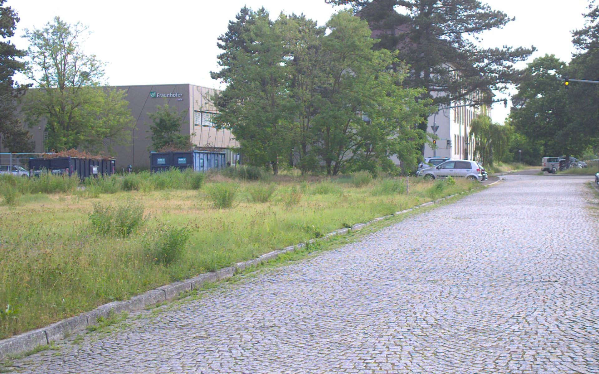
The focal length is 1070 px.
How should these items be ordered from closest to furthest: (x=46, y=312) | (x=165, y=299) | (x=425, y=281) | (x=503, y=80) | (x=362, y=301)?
(x=46, y=312) < (x=362, y=301) < (x=165, y=299) < (x=425, y=281) < (x=503, y=80)

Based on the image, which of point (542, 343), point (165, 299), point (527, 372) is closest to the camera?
point (527, 372)

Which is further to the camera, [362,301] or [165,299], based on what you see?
[165,299]

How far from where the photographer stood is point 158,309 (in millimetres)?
11649

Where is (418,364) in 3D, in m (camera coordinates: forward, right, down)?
(8.15, 0.92, 1.37)

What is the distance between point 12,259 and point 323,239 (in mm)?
9127

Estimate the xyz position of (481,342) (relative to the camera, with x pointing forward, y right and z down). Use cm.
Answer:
(895, 154, 132)

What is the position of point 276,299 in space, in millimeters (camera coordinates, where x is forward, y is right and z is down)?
(11999, -231, 1301)

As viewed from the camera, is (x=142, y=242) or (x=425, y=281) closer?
(x=425, y=281)

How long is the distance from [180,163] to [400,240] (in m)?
37.9

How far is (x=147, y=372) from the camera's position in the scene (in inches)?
316

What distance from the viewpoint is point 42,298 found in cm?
1066

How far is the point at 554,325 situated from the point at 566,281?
3.55 metres

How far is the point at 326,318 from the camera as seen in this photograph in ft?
34.0

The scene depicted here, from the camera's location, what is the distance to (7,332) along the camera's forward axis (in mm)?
9391

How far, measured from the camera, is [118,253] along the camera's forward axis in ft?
45.5

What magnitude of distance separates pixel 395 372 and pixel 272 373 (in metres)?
0.89

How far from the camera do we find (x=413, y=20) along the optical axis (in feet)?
259

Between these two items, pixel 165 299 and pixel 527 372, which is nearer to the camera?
pixel 527 372

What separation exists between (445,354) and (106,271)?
529cm

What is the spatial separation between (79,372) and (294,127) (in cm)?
5555

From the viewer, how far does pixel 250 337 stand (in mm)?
9292

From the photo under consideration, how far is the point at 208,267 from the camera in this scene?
1439cm
